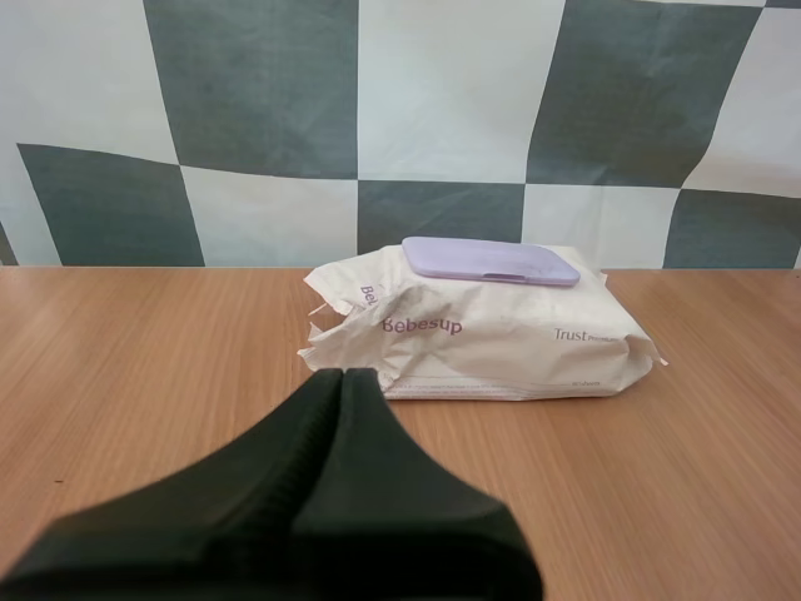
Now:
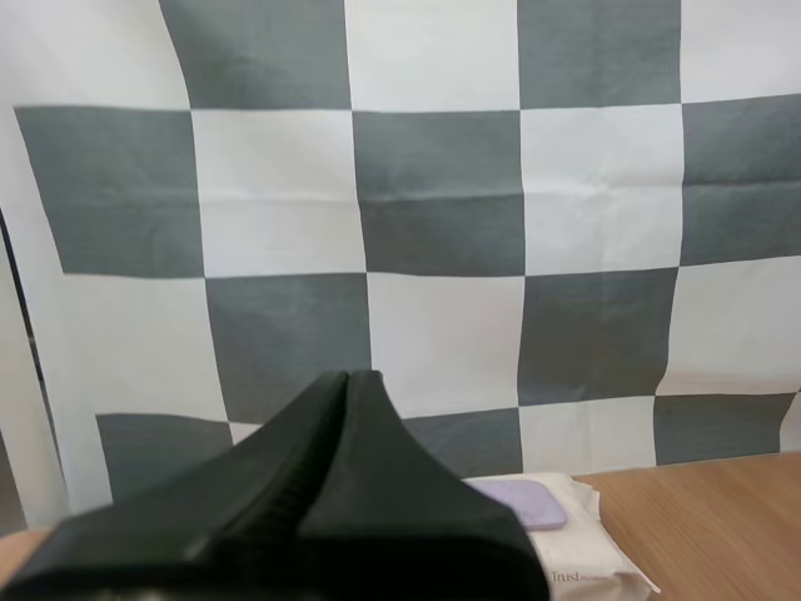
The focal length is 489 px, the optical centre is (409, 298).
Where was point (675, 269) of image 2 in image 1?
[757, 10]
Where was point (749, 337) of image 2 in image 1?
out of view
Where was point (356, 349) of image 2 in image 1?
[339, 88]
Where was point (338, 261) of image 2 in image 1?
out of view
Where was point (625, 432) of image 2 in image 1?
[638, 227]
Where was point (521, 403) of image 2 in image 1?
[529, 180]
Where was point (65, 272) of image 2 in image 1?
out of view
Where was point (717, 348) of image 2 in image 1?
[771, 133]
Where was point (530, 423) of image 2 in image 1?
[535, 205]
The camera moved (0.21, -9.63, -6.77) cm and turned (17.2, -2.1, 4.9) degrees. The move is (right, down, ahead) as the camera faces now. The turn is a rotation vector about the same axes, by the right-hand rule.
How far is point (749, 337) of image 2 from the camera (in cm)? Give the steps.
Match in image 1: out of view, so can't triangulate
Depth by eye: about 50.8 cm
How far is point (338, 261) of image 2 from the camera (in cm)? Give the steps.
Match in image 1: out of view, so can't triangulate
Depth by eye: about 47.3 cm
